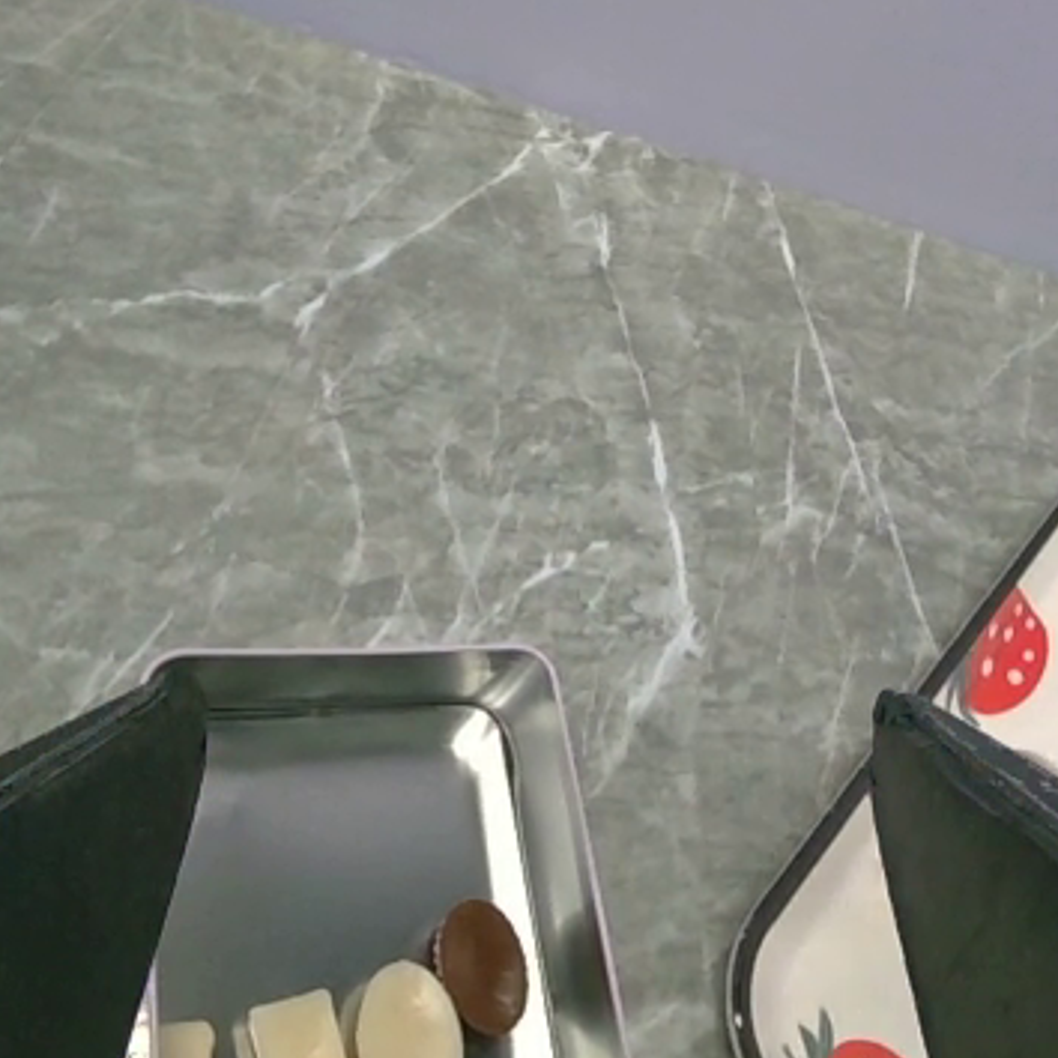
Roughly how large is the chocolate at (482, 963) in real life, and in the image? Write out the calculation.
Physical span ≈ 3.5 cm
Edge pixels: (452, 911), (516, 1022)
Span in the image = sqrt((516 - 452)^2 + (1022 - 911)^2) = 128 px
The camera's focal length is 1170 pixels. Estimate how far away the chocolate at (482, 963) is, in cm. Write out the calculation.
Distance = focal length * physical span / span in the image = 1170 * 3.5 / 128 = 32.0 cm
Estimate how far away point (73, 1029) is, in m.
0.113
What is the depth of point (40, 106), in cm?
42.8
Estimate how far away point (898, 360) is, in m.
0.552
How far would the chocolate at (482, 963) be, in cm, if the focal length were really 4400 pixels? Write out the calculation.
Distance = focal length * physical span / span in the image = 4400 * 3.5 / 128 = 120.3 cm
